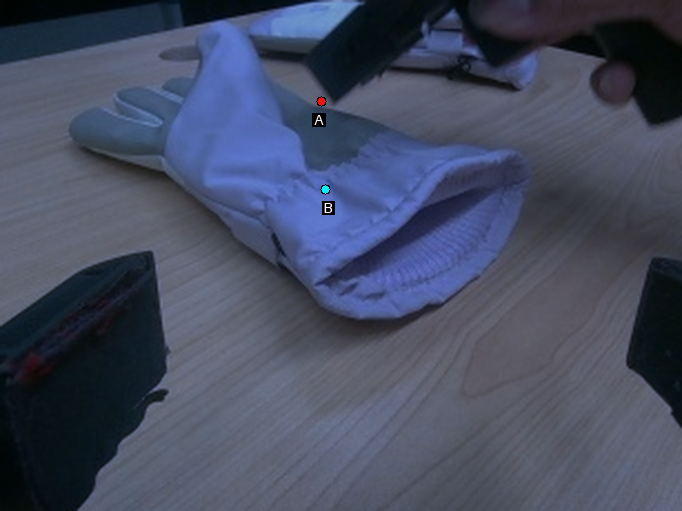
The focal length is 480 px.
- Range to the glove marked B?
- 18.4 cm
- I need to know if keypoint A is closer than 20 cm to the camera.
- No
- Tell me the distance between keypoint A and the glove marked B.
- 17.5 cm
